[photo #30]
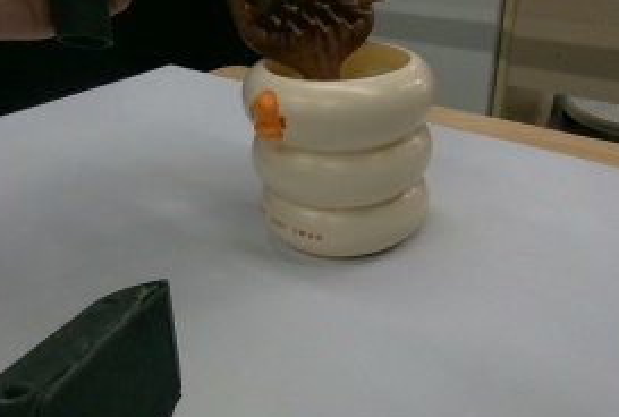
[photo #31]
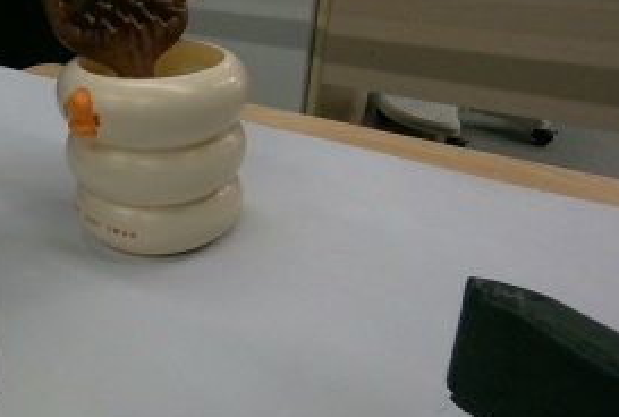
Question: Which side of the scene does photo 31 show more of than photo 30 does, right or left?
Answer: right

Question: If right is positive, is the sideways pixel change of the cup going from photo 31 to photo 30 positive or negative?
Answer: positive

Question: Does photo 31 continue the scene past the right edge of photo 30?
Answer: yes

